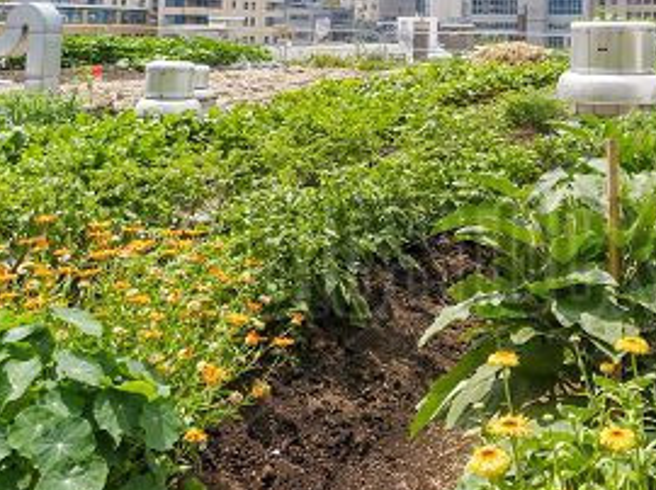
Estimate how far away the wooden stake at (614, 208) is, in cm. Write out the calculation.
Opposite edges: (613, 138), (613, 278)
Actual size ~ 36.3 cm
Size in the image = 278 - 138 = 140 px
Focal length ~ 950 px
Depth = focal length * actual size / size in the image = 950 * 36.3 / 140 = 246.3 cm
